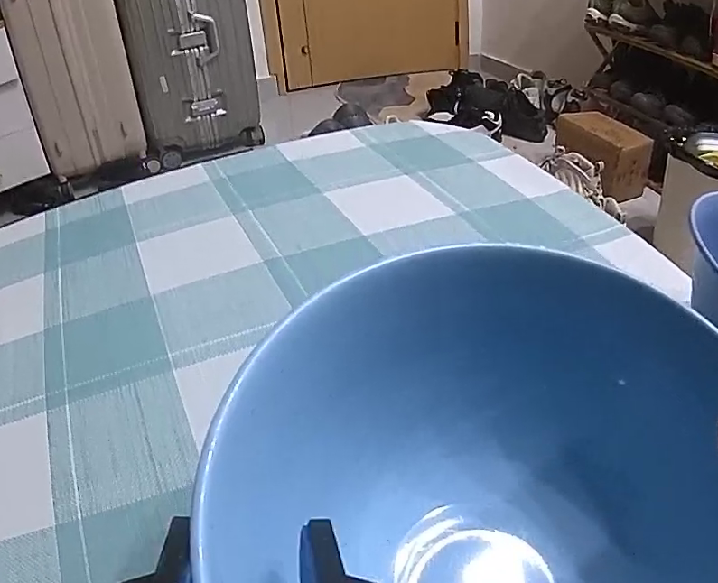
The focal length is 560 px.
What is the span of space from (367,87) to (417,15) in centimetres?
63.1

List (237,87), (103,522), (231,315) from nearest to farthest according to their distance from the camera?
(103,522) → (231,315) → (237,87)

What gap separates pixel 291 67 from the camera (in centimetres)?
260.6

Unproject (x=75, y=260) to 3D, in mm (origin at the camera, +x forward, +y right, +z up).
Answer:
(456, -254, 36)

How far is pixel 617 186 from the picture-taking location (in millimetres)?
1703

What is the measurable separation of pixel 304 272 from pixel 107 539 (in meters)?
0.247

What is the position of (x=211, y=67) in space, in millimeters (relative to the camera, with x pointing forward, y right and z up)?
(1692, -451, 763)

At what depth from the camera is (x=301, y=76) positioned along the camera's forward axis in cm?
265.9

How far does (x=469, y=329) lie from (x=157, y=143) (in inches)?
69.76

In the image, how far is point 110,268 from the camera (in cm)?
44.1

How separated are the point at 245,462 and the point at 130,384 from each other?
8.98 inches

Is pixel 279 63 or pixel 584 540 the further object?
pixel 279 63

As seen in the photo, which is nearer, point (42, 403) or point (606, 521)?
point (606, 521)

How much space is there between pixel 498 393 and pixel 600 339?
0.158 ft

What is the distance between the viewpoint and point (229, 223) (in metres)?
0.489

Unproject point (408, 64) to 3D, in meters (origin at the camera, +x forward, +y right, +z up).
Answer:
(2.910, 0.316, 1.272)

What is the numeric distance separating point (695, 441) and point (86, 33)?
1.770 m

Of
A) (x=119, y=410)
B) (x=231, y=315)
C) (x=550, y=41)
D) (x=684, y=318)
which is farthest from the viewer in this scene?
(x=550, y=41)

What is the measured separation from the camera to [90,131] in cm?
160.6

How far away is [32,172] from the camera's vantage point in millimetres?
1578

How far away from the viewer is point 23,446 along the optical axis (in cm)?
29.3

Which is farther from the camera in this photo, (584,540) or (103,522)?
(103,522)

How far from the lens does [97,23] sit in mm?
1417
